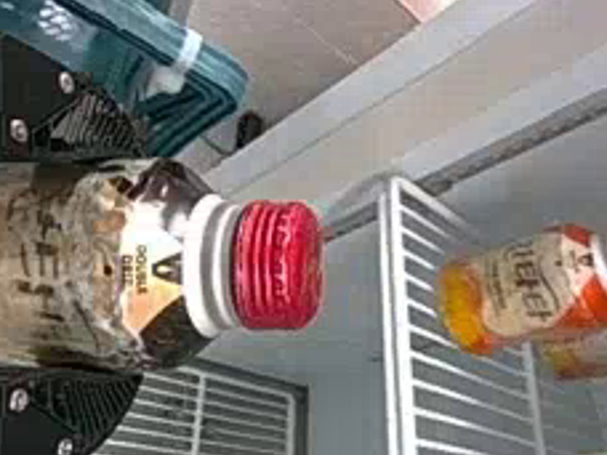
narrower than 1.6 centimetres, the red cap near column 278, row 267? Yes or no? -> No.
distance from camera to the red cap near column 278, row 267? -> The camera is 16.2 centimetres from the red cap near column 278, row 267.
